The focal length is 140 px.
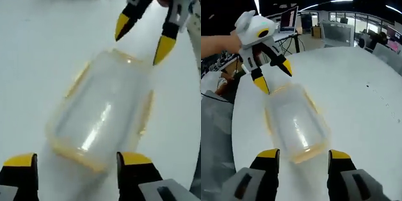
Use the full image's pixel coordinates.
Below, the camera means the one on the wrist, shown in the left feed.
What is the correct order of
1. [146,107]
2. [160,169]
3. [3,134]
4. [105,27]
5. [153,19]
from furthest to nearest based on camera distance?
1. [153,19]
2. [105,27]
3. [146,107]
4. [160,169]
5. [3,134]

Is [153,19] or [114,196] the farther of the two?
[153,19]

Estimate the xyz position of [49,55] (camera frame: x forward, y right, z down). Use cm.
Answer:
(28.8, -11.7, -10.5)

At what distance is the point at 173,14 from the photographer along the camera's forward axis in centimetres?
14.7

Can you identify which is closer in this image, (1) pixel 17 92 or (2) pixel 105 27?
(1) pixel 17 92

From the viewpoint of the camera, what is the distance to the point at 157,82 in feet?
1.018

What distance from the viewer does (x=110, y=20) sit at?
411mm

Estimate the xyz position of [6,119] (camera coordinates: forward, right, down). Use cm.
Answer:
(20.1, -16.6, 3.9)

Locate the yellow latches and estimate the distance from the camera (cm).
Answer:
(146,112), 26.6 cm

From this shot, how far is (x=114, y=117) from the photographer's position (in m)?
0.247

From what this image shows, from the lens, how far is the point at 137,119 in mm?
254

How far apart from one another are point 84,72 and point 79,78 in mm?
19

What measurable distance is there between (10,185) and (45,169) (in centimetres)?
14.7

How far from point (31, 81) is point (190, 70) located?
1.512ft

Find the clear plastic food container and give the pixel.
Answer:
(101, 109)

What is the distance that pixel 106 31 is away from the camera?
371 mm

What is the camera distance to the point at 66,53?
0.300 metres

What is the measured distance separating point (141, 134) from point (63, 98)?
161 millimetres

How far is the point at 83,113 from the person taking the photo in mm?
239
